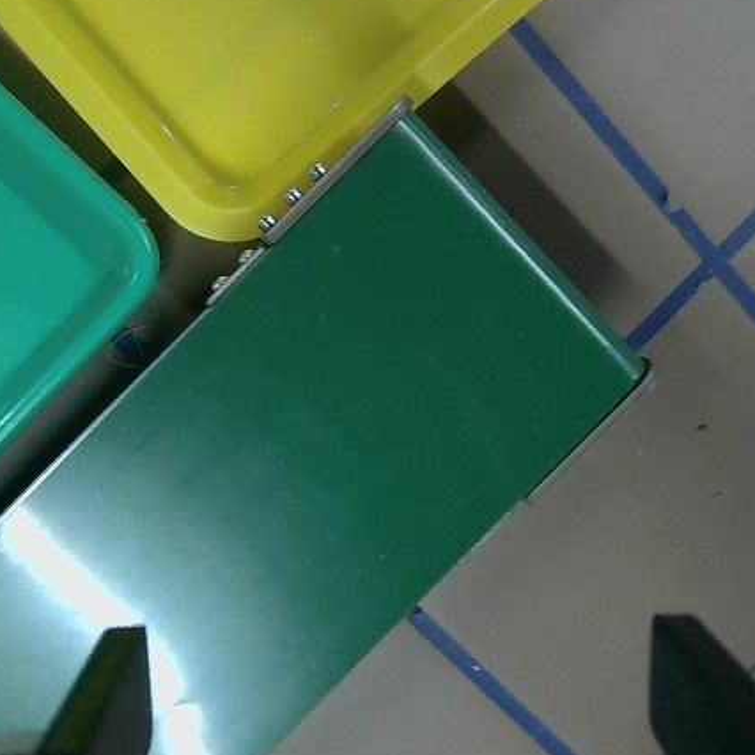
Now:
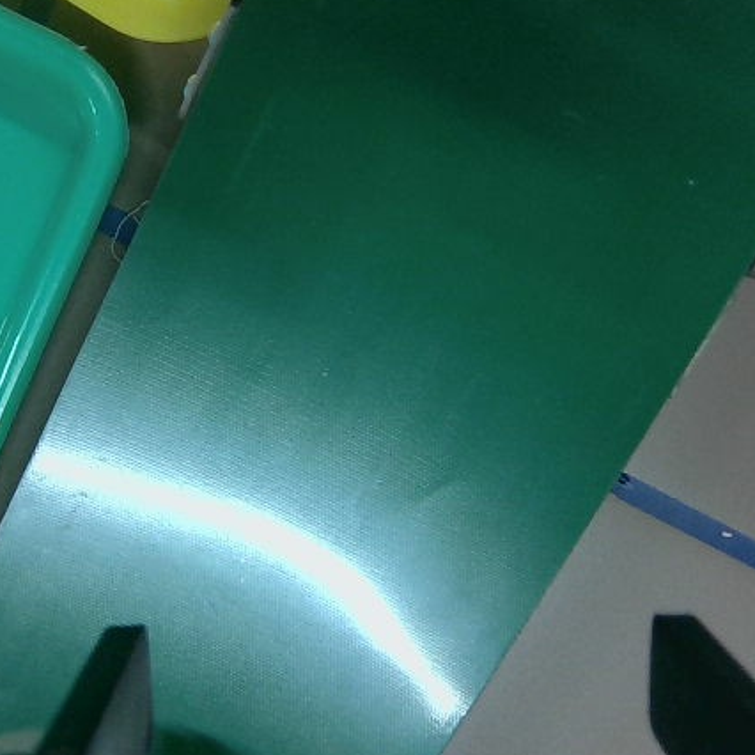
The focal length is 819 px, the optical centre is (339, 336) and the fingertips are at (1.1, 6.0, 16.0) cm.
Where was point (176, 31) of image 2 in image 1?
[213, 233]
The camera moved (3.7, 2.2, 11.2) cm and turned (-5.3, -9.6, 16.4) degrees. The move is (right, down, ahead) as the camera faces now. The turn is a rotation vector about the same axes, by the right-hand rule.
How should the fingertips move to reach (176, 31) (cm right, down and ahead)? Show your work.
Match in image 1: (213, 233)
Lens distortion: small
With the camera's turn undone = (213, 233) rotated by (5.3, 9.6, -16.4) degrees = (314, 178)
Parallax in y = 178 - 31 = 147 px
Pixels from centre = 178 - 336 = -158 px
Depth = (focal length * move down - pixels from centre * move ahead) / parallax = (819 * 2.2 - (-158) * 11.2) / 147 = (1801.8 - (-1769.6)) / 147 = 3571.4 / 147 = 24.3 cm
Right of the camera = (x - centre x) * depth / focal length = (176 - 339) * 24.3 / 819 = -4.8 cm
Down from the camera = (y - centre y) * depth / focal length = (31 - 336) * 24.3 / 819 = -9.0 cm
Offset = (right, down, depth) - fingertips = (-4.8, -9.0, 24.3) - (1.1, 6.0, 16.0) = (-5.9, -15.0, 8.3) cm
Would the fingertips close on that exact spot? no
